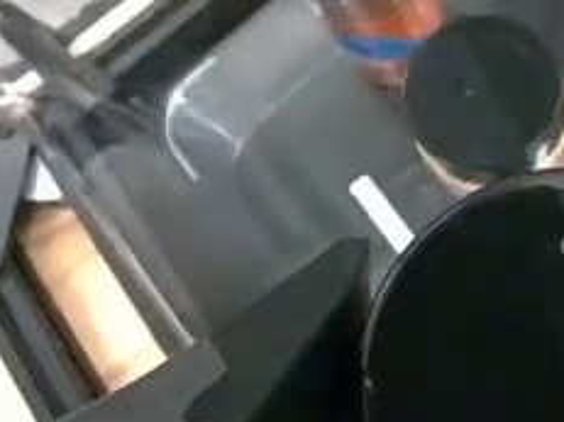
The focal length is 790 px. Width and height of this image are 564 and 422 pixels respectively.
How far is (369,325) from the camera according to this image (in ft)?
0.27

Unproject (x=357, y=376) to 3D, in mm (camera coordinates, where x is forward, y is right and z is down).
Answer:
(86, 8, 18)

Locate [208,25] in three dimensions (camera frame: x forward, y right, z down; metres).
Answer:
(0.361, -0.031, -0.082)

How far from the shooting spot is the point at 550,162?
208 millimetres

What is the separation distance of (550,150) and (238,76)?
7.21 inches

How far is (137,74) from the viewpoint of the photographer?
36.3 centimetres

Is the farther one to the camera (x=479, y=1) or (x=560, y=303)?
(x=479, y=1)

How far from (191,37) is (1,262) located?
0.396 ft

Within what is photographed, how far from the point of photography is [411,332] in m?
0.08

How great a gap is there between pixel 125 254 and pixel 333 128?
97 mm

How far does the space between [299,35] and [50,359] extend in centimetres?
16.6

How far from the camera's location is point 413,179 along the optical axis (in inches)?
12.67

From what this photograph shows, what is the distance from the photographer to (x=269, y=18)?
0.36 metres

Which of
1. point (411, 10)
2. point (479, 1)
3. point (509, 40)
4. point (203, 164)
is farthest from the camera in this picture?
point (203, 164)

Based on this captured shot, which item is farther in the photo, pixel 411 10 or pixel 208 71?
pixel 208 71

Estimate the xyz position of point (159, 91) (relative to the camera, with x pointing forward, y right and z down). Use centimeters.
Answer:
(36.7, -5.1, -5.3)

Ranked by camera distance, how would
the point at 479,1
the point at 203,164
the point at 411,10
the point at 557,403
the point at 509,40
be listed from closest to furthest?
the point at 557,403 < the point at 509,40 < the point at 411,10 < the point at 479,1 < the point at 203,164

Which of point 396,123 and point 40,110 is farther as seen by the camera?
point 40,110

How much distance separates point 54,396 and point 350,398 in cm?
27.6

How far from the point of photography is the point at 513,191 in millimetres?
78

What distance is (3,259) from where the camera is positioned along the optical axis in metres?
0.36

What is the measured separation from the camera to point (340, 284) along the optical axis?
3.59 inches
